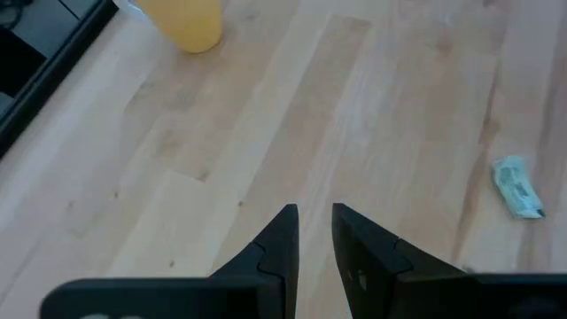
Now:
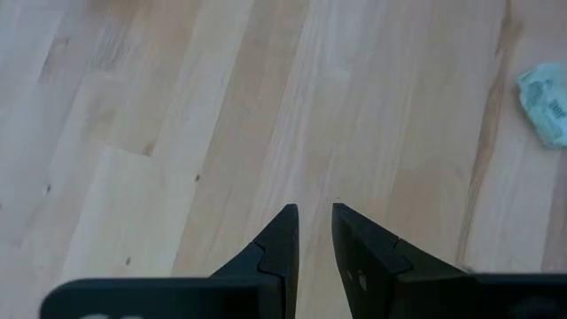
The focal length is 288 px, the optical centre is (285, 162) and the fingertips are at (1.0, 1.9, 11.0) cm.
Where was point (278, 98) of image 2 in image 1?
[313, 151]
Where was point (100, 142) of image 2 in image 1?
[165, 165]
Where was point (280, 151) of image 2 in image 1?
[310, 190]
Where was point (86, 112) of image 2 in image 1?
[157, 141]
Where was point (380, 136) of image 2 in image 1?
[388, 190]
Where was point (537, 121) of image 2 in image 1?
[506, 196]
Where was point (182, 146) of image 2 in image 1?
[232, 177]
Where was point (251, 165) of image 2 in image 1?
[285, 198]
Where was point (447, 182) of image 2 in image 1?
[438, 233]
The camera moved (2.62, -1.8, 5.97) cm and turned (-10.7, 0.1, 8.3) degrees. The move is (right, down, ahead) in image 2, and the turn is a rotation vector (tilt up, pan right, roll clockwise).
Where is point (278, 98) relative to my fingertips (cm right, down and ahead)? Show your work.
Same point in image 1: (313, 151)
Lens distortion: small
Without the rotation = (313, 151) rotated by (10.7, -0.1, -8.3) degrees = (307, 92)
Disparity in x = 307 - 278 = 29 px
Pixels from centre = 307 - 285 = 22 px
Depth = (focal length · move right - pixels from centre · move ahead) / disparity = (288 · 2.62 - 22 · 5.97) / 29 = (754.56 - 131.34) / 29 = 623.22 / 29 = 21.5 cm
Right of the camera = (x - centre x) · depth / focal length = (278 - 285) · 21.5 / 288 = -0.5 cm
Down from the camera = (y - centre y) · depth / focal length = (98 - 162) · 21.5 / 288 = -4.8 cm
From the fingertips = (right, down, depth) - fingertips = (-0.5, -4.8, 21.5) - (1.0, 1.9, 11.0) = (-1.5, -6.7, 10.5) cm
Between the fingers? no
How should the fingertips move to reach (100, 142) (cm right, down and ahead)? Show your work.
Same point in image 1: (165, 165)
Lens distortion: small
Without the rotation = (165, 165) rotated by (10.7, -0.1, -8.3) degrees = (161, 129)
Disparity in x = 161 - 100 = 61 px
Pixels from centre = 161 - 285 = -124 px
Depth = (focal length · move right - pixels from centre · move ahead) / disparity = (288 · 2.62 - (-124) · 5.97) / 61 = (754.56 - (-740.28)) / 61 = 1494.84 / 61 = 24.5 cm
Right of the camera ≈ -15.9 cm
Down from the camera ≈ -1.8 cm
From the fingertips = (right, down, depth) - fingertips = (-15.9, -1.8, 24.5) - (1.0, 1.9, 11.0) = (-16.9, -3.7, 13.5) cm
Between the fingers? no
